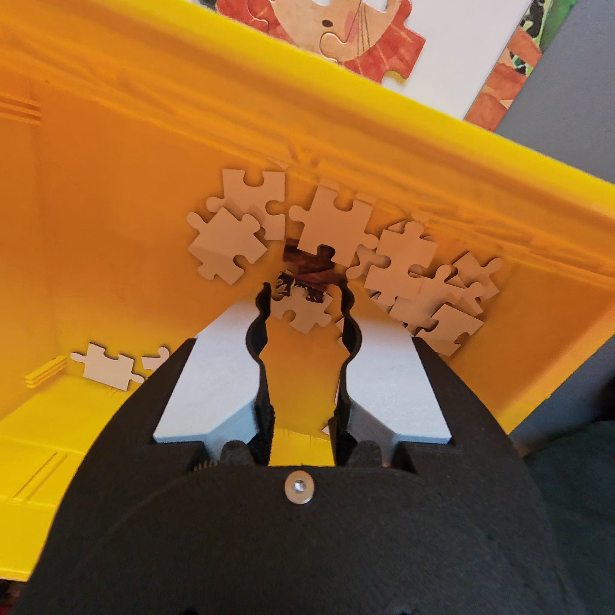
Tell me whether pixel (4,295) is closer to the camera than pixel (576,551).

Yes.

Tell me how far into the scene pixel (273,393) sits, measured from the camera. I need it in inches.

Close to 7.7 inches.

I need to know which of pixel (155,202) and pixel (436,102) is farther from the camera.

The farther one is pixel (155,202).

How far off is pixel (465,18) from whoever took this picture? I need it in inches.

About 4.1 inches from the camera.

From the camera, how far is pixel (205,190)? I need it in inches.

About 5.3 inches.

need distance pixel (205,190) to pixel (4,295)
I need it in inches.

4.7 inches

